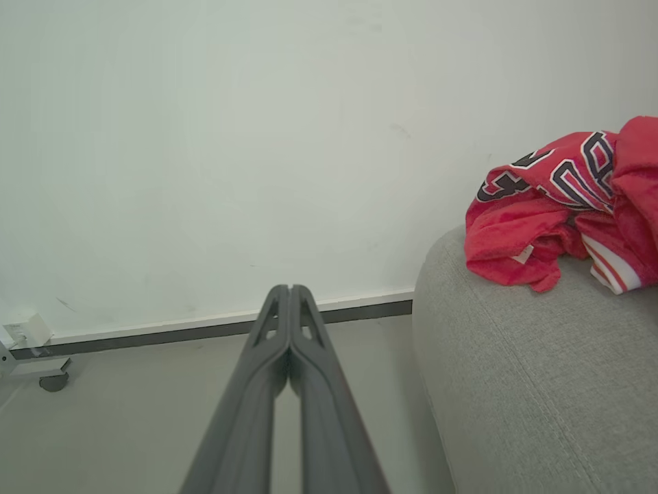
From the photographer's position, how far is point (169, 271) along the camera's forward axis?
2.531ft

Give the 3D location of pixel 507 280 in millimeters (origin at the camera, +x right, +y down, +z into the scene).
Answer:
(174, 33, 346)

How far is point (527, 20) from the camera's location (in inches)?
22.26

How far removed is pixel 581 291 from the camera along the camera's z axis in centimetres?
30.2

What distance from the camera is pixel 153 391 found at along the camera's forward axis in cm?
72.9

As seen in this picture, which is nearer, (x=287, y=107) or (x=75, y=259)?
(x=287, y=107)

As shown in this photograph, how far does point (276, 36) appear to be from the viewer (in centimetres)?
57.0

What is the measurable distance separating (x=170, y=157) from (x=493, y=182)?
574mm

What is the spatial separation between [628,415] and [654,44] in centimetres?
65.4

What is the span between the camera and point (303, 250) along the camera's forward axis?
2.462 ft

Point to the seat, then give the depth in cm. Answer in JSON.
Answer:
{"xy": [540, 398], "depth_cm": 25.2}

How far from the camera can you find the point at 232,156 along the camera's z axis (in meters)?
0.66

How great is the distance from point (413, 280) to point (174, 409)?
609 millimetres

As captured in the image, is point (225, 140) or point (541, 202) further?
point (225, 140)

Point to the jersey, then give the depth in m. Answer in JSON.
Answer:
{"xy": [602, 205], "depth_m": 0.291}

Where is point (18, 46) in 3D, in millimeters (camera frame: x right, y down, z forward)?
(-560, -368, 555)

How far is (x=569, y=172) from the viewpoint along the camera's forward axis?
304 millimetres

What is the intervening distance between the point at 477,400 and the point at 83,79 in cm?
79.0

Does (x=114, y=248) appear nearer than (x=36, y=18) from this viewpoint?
No
